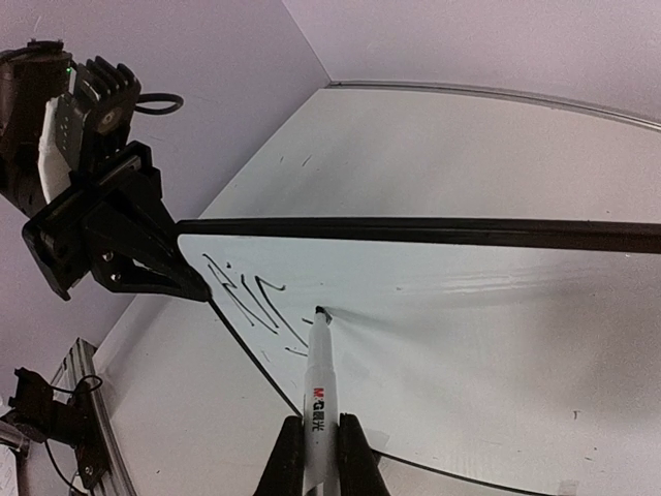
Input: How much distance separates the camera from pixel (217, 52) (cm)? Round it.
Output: 56 cm
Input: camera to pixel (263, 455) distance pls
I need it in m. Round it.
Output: 0.30 m
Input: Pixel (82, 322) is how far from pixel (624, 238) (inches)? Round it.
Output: 29 in
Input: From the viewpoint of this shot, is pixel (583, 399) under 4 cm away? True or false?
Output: False
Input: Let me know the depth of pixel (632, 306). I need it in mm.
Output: 72 mm
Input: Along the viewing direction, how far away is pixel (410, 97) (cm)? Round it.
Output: 52 cm
